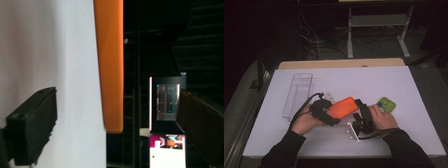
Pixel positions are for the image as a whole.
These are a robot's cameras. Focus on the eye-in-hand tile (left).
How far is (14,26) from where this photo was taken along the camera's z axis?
0.405 ft

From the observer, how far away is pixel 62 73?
20.7 centimetres

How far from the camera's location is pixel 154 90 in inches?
54.87

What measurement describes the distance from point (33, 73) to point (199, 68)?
8.281 feet

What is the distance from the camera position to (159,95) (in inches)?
54.94

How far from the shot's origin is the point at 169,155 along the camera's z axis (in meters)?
1.459

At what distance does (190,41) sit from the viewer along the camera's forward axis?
2.263 meters

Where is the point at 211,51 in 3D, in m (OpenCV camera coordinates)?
(1.403, -0.464, 2.253)

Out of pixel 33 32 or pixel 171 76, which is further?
pixel 171 76

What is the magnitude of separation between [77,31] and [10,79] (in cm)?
17.4

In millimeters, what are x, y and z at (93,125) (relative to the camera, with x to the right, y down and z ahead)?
(-44, 98, 355)

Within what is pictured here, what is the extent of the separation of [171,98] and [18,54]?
140.6 centimetres

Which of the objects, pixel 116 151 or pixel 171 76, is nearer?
pixel 171 76

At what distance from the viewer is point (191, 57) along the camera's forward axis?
227.6cm

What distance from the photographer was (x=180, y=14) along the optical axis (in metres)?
1.261

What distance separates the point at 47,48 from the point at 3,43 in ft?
0.203

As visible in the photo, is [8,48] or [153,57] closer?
[8,48]
